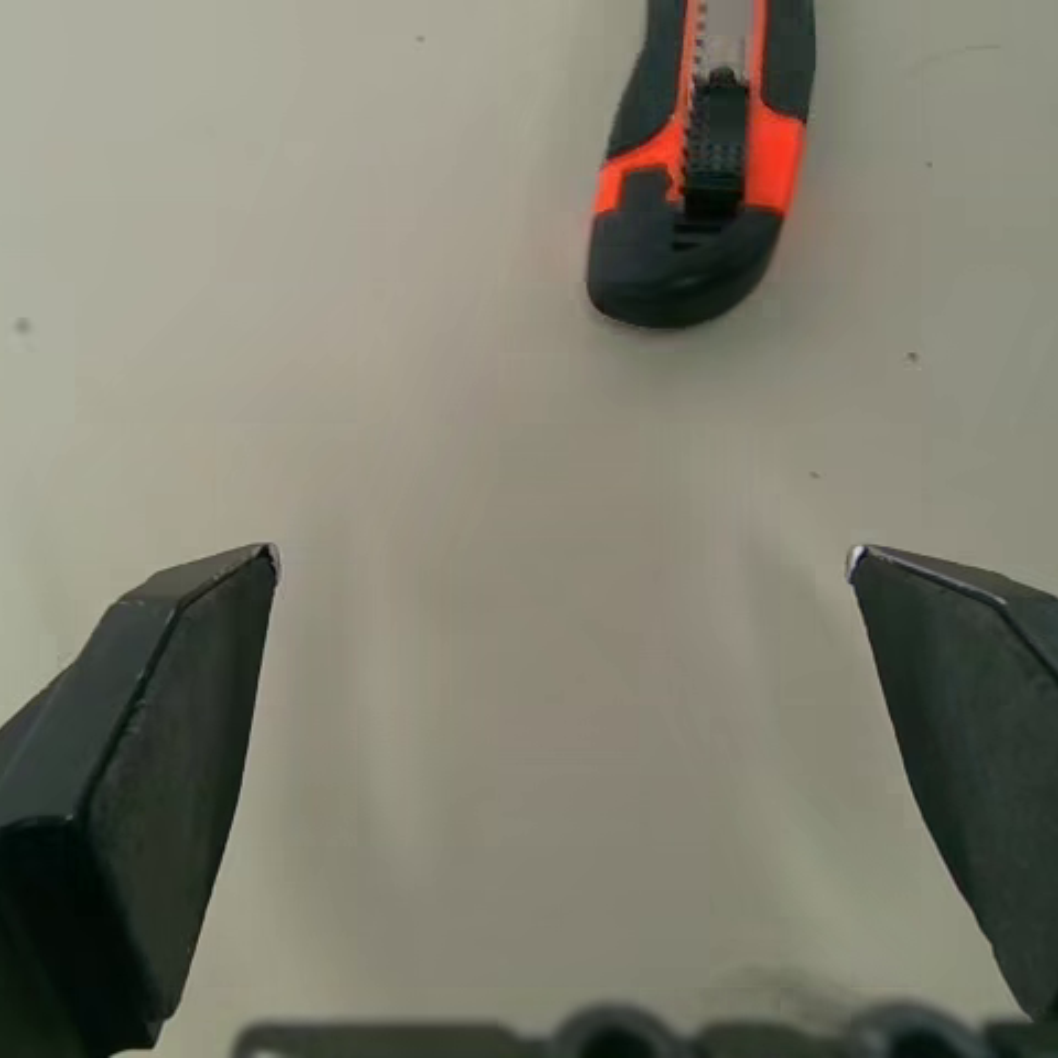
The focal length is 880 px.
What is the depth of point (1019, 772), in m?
0.071
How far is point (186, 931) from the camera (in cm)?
7.2
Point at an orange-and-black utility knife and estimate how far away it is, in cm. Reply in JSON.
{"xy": [697, 188], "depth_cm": 16.3}
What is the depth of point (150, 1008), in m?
0.067
